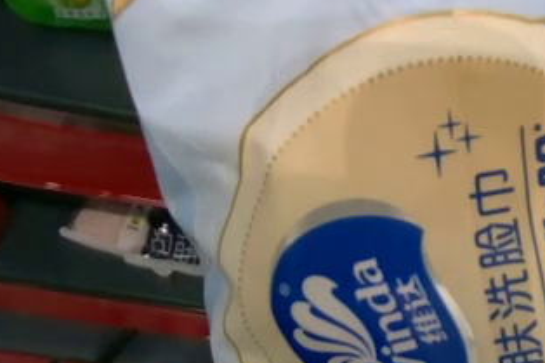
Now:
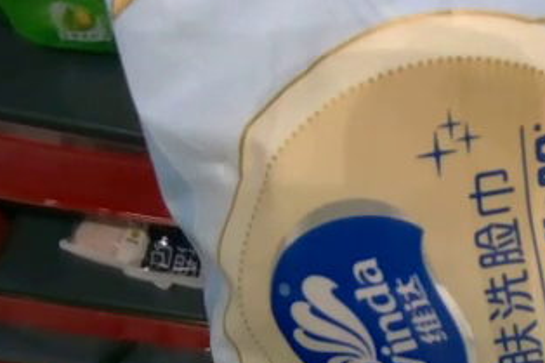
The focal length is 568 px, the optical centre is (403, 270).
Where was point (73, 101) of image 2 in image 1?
[70, 81]
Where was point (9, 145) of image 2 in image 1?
[5, 125]
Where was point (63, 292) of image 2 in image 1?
[63, 280]
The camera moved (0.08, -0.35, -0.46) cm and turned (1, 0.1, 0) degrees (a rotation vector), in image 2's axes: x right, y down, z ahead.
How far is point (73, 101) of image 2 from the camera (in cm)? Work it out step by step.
Match in image 1: (70, 81)
Lens distortion: small
Corrected for the turn = (70, 81) rotated by (-1, -0.1, 0) degrees = (71, 92)
Parallax in y = 92 − 101 = -9 px, too small to triangulate
Depth ≈ 27.8 cm
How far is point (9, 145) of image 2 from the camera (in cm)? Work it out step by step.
Match in image 1: (5, 125)
Lens distortion: too large to triangulate
Depth ≈ 27.3 cm
